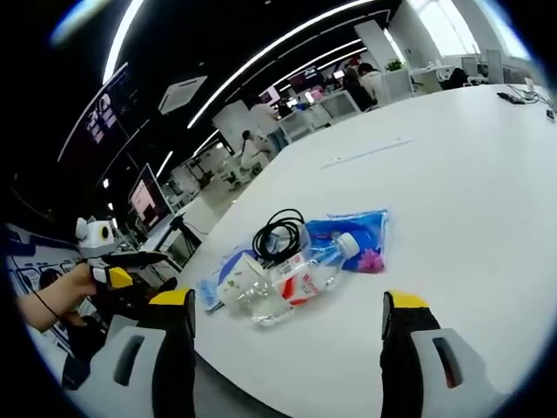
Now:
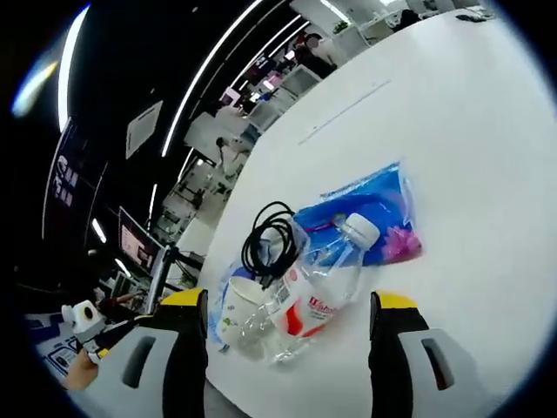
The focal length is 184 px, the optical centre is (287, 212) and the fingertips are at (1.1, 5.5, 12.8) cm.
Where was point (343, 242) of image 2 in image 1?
[334, 249]
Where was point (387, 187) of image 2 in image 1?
[374, 223]
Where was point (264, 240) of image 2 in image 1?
[274, 235]
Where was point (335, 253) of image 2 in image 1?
[326, 255]
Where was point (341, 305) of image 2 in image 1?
[321, 289]
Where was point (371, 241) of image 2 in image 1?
[352, 254]
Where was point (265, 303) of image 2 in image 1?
[271, 274]
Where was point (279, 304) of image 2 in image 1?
[282, 275]
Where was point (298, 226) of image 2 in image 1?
[305, 230]
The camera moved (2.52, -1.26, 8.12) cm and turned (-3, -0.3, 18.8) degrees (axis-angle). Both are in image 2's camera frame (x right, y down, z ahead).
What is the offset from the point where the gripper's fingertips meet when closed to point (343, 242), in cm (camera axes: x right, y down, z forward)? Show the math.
Same point in image 1: (334, 249)
Lens distortion: small
Without the rotation = (334, 249) rotated by (3, 0.3, -18.8) degrees = (343, 222)
Shift in y = 222 - 242 = -20 px
Pixels from centre = 222 - 212 = 10 px
Depth = (focal length * move down - pixels from centre * move ahead) / shift = (184 * (-1.26) - 10 * 8.12) / (-20) = (-231.84 - 81.2) / (-20) = -313.04 / (-20) = 15.7 cm
Right of the camera ~ 5.0 cm
Down from the camera ~ 2.7 cm
Offset = (right, down, depth) - fingertips = (5.0, 2.7, 15.7) - (1.1, 5.5, 12.8) = (3.9, -2.8, 2.9) cm
Between the fingers? no
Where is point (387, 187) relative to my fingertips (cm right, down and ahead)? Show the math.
Same point in image 1: (374, 223)
Lens distortion: too large to triangulate
Depth by eye ~ 15.3 cm
Right of the camera ~ 9.4 cm
Down from the camera ~ -2.3 cm
Offset = (right, down, depth) - fingertips = (9.4, -2.3, 15.3) - (1.1, 5.5, 12.8) = (8.3, -7.8, 2.5) cm
Between the fingers? no
